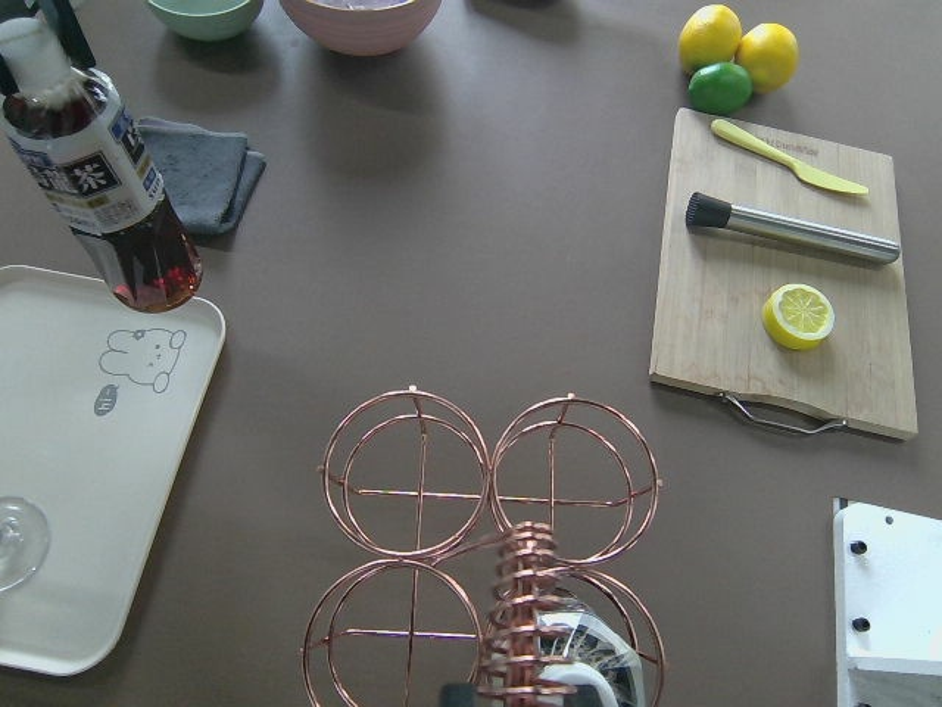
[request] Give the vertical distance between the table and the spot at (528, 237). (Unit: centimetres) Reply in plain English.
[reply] Measured up from the table, the spot at (528, 237) is at 0.0 cm.
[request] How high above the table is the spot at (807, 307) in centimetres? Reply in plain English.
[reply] Relative to the table, the height of the spot at (807, 307) is 3.7 cm.
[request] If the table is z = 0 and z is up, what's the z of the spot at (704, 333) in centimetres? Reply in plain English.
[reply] Relative to the table, the height of the spot at (704, 333) is 1.7 cm.
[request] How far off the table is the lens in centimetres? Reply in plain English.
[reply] The lens's height over the table is 54.2 cm.
